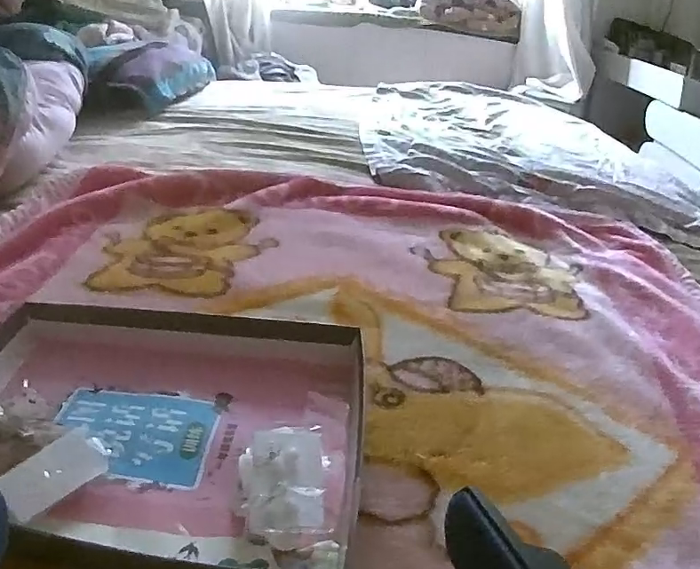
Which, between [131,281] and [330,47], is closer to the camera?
[131,281]

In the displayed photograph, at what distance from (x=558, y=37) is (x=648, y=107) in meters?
0.600

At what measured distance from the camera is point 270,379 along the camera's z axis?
0.419m

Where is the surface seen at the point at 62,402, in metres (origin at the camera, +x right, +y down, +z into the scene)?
(-0.218, 0.089, 0.370)

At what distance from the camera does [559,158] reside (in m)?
1.127

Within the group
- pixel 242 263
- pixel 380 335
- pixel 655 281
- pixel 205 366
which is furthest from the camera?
pixel 655 281

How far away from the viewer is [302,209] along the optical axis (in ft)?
2.381

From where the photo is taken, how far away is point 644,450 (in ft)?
1.258

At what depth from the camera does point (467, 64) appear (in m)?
2.728

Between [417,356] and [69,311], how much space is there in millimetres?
307

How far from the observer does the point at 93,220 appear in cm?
66.1

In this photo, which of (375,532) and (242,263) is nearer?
(375,532)

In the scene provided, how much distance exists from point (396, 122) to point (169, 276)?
0.823 metres

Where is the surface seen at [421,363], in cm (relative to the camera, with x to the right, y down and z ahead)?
(6.2, 6.6, 46.4)

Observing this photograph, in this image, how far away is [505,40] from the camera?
2657mm

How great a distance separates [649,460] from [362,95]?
1.371 metres

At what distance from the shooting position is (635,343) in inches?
20.36
